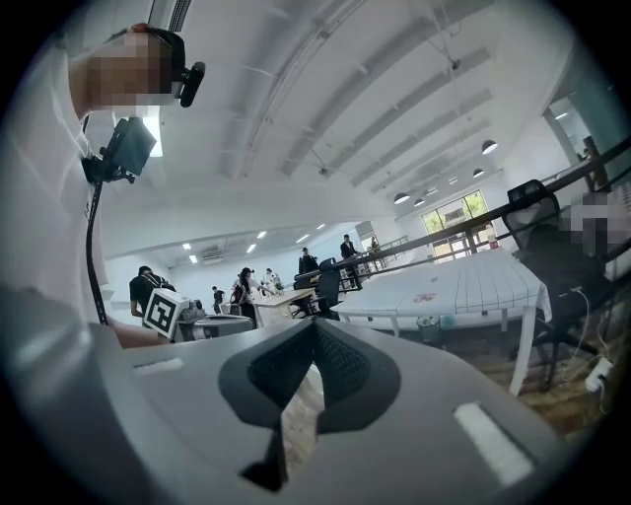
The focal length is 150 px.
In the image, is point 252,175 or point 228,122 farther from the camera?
point 252,175

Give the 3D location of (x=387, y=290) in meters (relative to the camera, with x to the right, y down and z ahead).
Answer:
(0.561, 0.330, 1.059)

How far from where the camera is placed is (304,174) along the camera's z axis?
3.982 m

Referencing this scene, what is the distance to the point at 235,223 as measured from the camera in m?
2.643

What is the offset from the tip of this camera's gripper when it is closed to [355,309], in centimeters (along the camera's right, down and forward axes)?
(28.2, 36.6, 84.9)

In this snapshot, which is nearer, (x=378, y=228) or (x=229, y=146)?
(x=229, y=146)

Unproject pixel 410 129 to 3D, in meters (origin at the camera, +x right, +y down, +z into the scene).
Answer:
(2.733, -3.378, 3.164)

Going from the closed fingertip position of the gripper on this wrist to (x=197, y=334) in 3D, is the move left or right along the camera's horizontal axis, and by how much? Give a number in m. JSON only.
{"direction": "left", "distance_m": 0.178}

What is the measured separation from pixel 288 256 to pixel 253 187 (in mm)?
3644

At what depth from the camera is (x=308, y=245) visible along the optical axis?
20.240 feet

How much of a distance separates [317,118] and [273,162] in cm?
143.2

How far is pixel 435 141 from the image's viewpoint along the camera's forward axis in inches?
135.95

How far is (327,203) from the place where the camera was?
438.2cm

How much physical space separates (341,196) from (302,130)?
2.629 metres

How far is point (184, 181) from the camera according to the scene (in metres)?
2.306

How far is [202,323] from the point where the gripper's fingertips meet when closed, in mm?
205

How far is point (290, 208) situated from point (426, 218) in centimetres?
563.7

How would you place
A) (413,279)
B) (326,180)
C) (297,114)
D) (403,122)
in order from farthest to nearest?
(326,180)
(403,122)
(297,114)
(413,279)

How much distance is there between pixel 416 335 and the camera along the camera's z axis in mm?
1314

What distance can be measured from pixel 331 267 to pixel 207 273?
5665 millimetres

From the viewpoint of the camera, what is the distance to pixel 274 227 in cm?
311.9

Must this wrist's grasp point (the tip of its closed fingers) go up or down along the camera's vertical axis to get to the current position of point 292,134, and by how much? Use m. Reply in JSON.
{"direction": "up", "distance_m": 2.409}

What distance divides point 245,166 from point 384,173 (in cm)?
476.1

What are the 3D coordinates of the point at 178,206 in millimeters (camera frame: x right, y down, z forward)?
(-2506, -757, 2133)

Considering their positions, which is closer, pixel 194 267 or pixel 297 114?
pixel 297 114

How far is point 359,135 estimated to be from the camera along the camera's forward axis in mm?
3275

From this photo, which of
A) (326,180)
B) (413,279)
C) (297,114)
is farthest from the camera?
(326,180)
